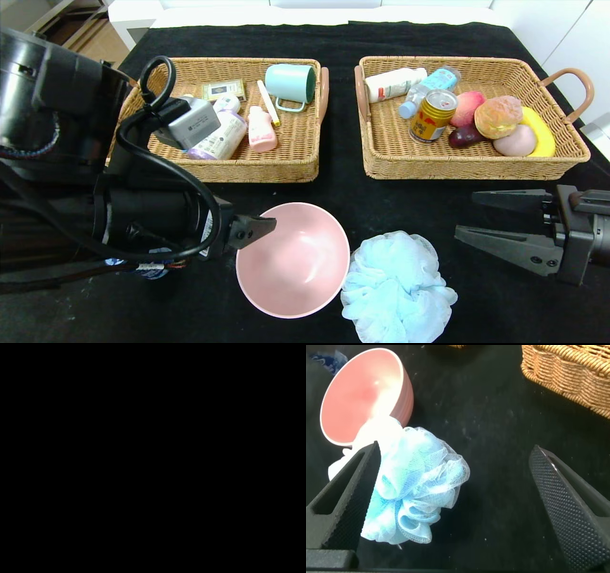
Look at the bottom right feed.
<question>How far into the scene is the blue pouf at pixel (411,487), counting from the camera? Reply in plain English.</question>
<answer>The blue pouf at pixel (411,487) has a depth from the camera of 7.7 inches.</answer>
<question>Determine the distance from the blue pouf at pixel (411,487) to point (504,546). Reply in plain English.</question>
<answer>The vector from the blue pouf at pixel (411,487) to point (504,546) has a length of 4.6 inches.</answer>
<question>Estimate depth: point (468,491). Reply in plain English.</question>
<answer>In this image, the depth of point (468,491) is roughly 10.0 inches.</answer>
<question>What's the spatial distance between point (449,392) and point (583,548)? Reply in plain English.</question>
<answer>distance from point (449,392) to point (583,548) is roughly 10.6 inches</answer>
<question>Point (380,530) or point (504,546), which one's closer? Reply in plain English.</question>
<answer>Weighing point (504,546) against point (380,530) for camera distance, the nearer is point (380,530).</answer>
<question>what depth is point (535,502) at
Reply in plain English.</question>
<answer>In this image, the depth of point (535,502) is roughly 8.9 inches.</answer>
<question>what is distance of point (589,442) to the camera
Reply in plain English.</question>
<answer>From the lens, point (589,442) is about 8.8 inches away.</answer>
